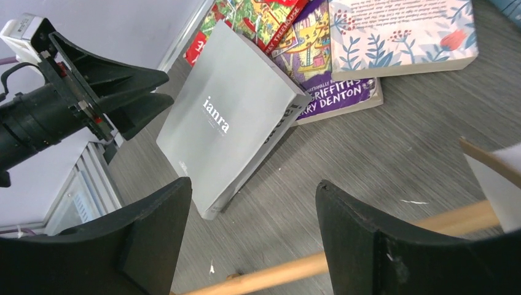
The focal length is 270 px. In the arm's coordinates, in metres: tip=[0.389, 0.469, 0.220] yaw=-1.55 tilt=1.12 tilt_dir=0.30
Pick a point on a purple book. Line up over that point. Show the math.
Purple book: at (341, 96)
Going straight down, the gripper lands at: (334, 190)
Gap right in the image ≈ 0.020 m
Gap up in the image ≈ 0.103 m
Image right, in the arm's axes = (cos(yaw), sin(yaw)) = (cos(-1.55), sin(-1.55)) = (0.021, -1.000)
Image up, in the arm's axes = (-sin(yaw), cos(yaw)) = (1.000, 0.021)
Move = gap right × image right + gap up × image up = 0.020 × (0.021, -1.000) + 0.103 × (1.000, 0.021) = (0.103, -0.018) m
New position = tip + move = (0.389, 0.469) + (0.103, -0.018) = (0.492, 0.451) m
Distance to move = √(0.103² + (-0.018)²) = 0.105 m
Lined up to begin with (within 0.02 m)? 0.105 ≥ 0.02, so no
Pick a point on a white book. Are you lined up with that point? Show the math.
White book: at (399, 37)
Going straight down, the gripper lands at: (334, 190)
Gap right in the image ≈ 0.083 m
Gap up in the image ≈ 0.144 m
Image right, in the arm's axes = (cos(yaw), sin(yaw)) = (cos(-1.55), sin(-1.55)) = (0.021, -1.000)
Image up, in the arm's axes = (-sin(yaw), cos(yaw)) = (1.000, 0.021)
Move = gap right × image right + gap up × image up = 0.083 × (0.021, -1.000) + 0.144 × (1.000, 0.021) = (0.146, -0.080) m
New position = tip + move = (0.389, 0.469) + (0.146, -0.080) = (0.535, 0.389) m
Distance to move = √(0.146² + (-0.080)²) = 0.166 m
Lined up (within 0.02 m)? 0.166 ≥ 0.02, so no
